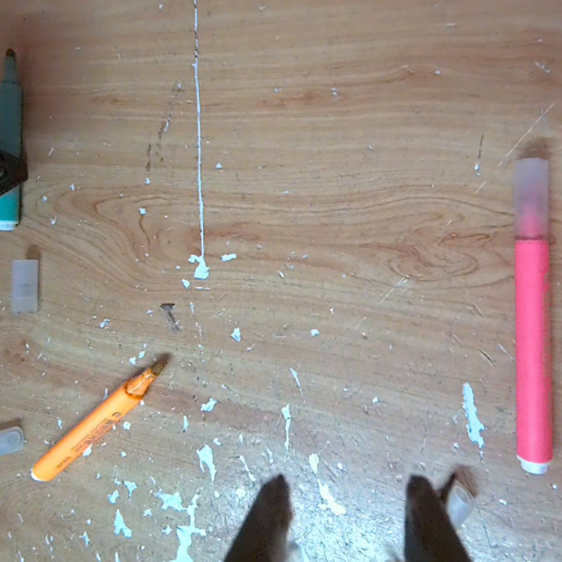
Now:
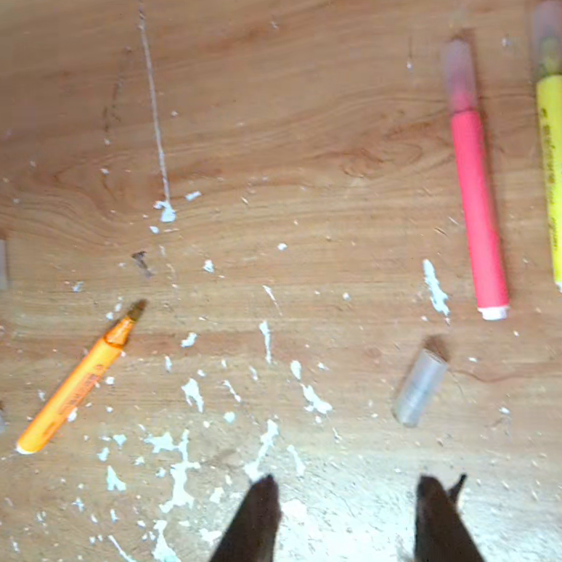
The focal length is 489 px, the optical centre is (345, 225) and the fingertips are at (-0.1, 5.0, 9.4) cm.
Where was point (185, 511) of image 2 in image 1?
out of view
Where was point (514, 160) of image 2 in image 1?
out of view
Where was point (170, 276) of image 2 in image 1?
[196, 335]
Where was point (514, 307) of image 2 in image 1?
[557, 460]
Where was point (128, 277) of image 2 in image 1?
[154, 326]
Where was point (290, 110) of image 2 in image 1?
[340, 189]
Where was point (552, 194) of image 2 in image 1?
out of view
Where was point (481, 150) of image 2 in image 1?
[545, 282]
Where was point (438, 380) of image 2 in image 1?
[462, 519]
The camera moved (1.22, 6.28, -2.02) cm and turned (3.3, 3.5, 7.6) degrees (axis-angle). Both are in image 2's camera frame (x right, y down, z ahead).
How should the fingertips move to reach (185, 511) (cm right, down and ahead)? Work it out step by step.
Match in image 1: out of view, so can't triangulate
Depth by eye ≈ 29.5 cm
Right of the camera ≈ -9.6 cm
Down from the camera ≈ 16.2 cm
Offset = (right, down, depth) - fingertips = (-9.6, 16.2, 29.5) - (-0.1, 5.0, 9.4) = (-9.5, 11.2, 20.1) cm
Is that point where the fingertips would close? no
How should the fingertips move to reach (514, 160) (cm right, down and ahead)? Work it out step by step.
Match in image 1: out of view, so can't triangulate
Depth by eye ≈ 25.3 cm
Right of the camera ≈ 8.8 cm
Down from the camera ≈ -3.2 cm
Offset = (right, down, depth) - fingertips = (8.8, -3.2, 25.3) - (-0.1, 5.0, 9.4) = (8.9, -8.2, 15.9) cm
Is that point where the fingertips would close? no
